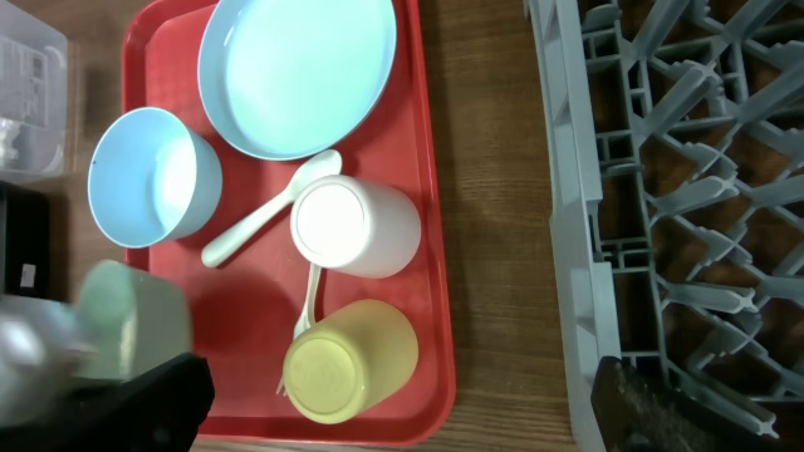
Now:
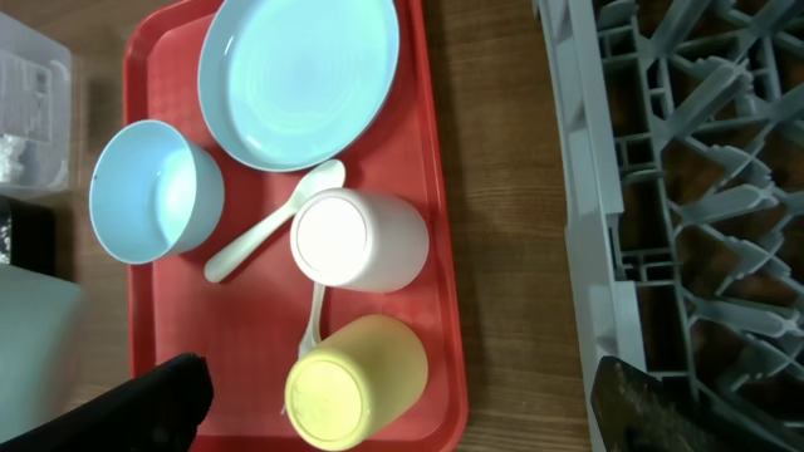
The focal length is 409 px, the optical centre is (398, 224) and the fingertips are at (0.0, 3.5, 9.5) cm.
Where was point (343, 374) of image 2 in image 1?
[340, 351]
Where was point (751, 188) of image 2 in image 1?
[716, 180]
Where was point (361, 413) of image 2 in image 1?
[355, 388]
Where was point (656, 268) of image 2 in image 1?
[633, 255]
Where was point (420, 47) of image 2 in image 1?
[416, 44]
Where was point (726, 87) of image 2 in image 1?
[697, 87]
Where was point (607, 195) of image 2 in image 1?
[587, 183]
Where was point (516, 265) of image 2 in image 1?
[503, 253]
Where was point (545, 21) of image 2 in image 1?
[535, 22]
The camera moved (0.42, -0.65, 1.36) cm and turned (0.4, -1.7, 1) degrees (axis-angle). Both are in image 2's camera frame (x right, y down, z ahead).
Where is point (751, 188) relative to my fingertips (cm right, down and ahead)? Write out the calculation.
Match in image 1: (716, 180)
Lens distortion: small, but there's too little parallax to triangulate reliably
Depth ≈ 16.4 cm
Right of the camera ≈ 14.4 cm
Down from the camera ≈ -1.5 cm
From the fingertips = (right, down, depth) - fingertips = (14.4, -1.5, 16.4) - (0.0, 3.5, 9.5) = (14.4, -5.0, 6.9) cm
Is that point where the fingertips would close? no
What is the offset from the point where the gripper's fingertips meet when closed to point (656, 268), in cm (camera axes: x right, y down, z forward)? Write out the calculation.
Match in image 1: (633, 255)
Lens distortion: small, but there's too little parallax to triangulate reliably
Depth ≈ 24.0 cm
Right of the camera ≈ 15.3 cm
Down from the camera ≈ 2.6 cm
From the fingertips = (right, down, depth) - fingertips = (15.3, 2.6, 24.0) - (0.0, 3.5, 9.5) = (15.3, -0.9, 14.5) cm
Is that point where the fingertips would close? no
